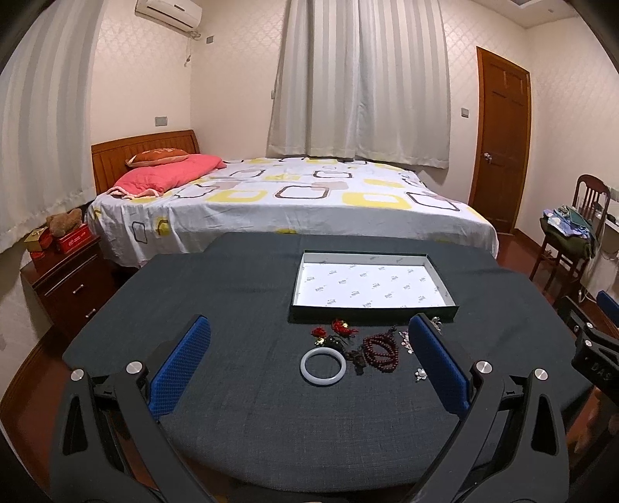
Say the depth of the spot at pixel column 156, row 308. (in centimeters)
42
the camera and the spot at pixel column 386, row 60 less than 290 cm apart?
yes
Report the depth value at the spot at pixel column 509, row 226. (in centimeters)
210
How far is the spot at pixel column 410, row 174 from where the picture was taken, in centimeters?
173
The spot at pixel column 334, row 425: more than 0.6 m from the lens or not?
no
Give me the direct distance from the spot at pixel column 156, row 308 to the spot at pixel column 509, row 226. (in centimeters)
322
